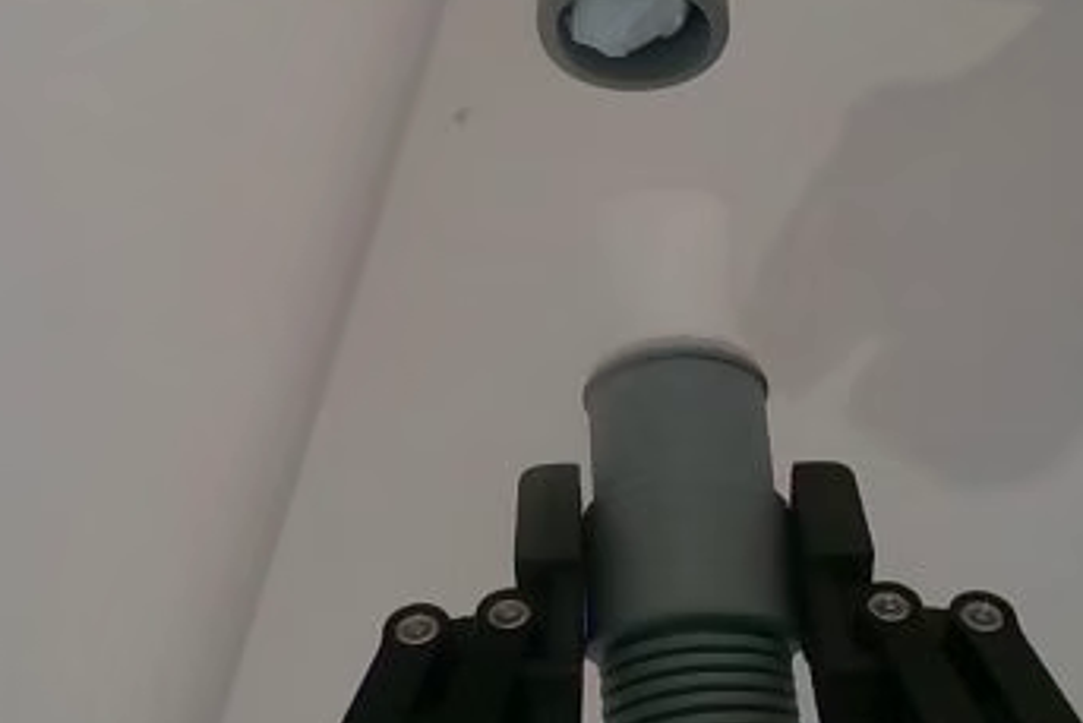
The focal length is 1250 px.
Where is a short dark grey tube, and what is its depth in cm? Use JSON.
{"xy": [680, 472], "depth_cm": 16.0}
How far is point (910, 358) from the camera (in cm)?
30.6
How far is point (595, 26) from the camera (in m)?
0.19
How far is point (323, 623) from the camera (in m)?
0.35
